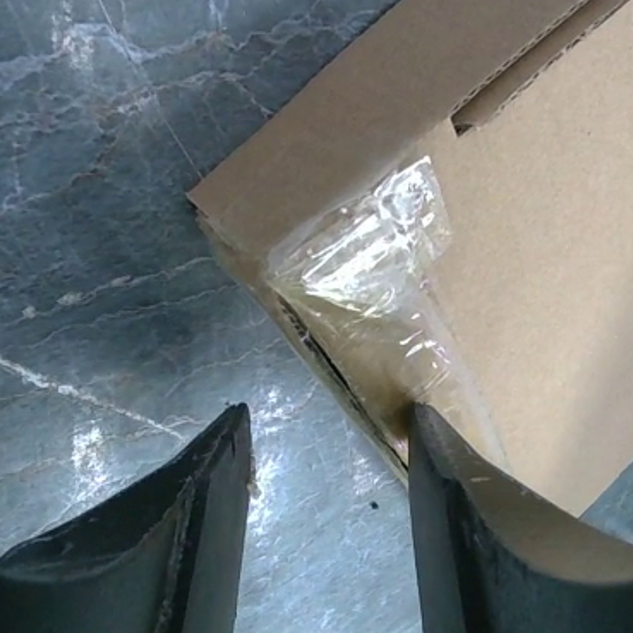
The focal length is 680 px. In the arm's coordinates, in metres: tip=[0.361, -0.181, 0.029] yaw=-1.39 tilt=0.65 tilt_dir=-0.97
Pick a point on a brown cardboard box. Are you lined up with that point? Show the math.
Brown cardboard box: at (572, 69)
Spot straight below the gripper: (274, 369)
Error right in the picture ~ 0.045 m
Error up in the picture ~ 0.071 m
Picture right, in the arm's axes = (cos(yaw), sin(yaw)) = (cos(-1.39), sin(-1.39)) = (0.180, -0.984)
Picture up, in the arm's axes = (-sin(yaw), cos(yaw)) = (0.984, 0.180)
Move = error right * picture right + error up * picture up = 0.045 * (0.180, -0.984) + 0.071 * (0.984, 0.180) = (0.078, -0.032) m
Goal = tip + move = (0.361, -0.181) + (0.078, -0.032) = (0.439, -0.213) m
Length of the move = sqrt(0.078**2 + (-0.032)**2) = 0.084 m
Lined up (within 0.02 m)? 0.084 >= 0.02, so no
